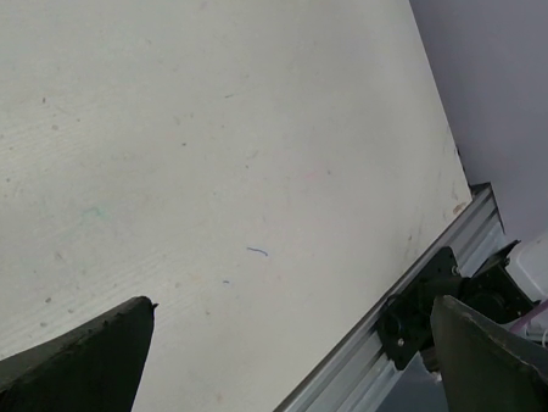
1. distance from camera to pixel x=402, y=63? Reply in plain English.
The camera sees pixel x=402, y=63 at a depth of 0.657 meters.
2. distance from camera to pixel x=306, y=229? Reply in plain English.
The camera sees pixel x=306, y=229 at a depth of 0.486 meters.
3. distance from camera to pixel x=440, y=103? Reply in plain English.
The camera sees pixel x=440, y=103 at a depth of 0.719 meters.
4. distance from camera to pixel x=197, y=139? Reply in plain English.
The camera sees pixel x=197, y=139 at a depth of 0.415 meters.
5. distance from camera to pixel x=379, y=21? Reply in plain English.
The camera sees pixel x=379, y=21 at a depth of 0.631 meters.
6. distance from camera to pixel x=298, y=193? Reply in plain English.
The camera sees pixel x=298, y=193 at a depth of 0.486 meters.
